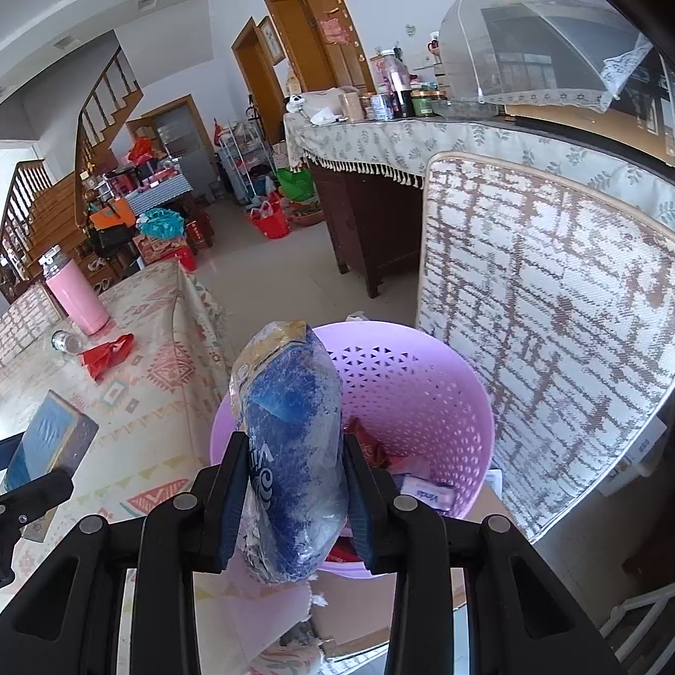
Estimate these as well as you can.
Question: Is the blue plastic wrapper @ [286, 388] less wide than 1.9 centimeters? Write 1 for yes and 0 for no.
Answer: 0

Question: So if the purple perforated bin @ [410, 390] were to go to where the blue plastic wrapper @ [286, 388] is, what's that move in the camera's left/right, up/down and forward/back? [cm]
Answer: 12 left, 2 up and 21 back

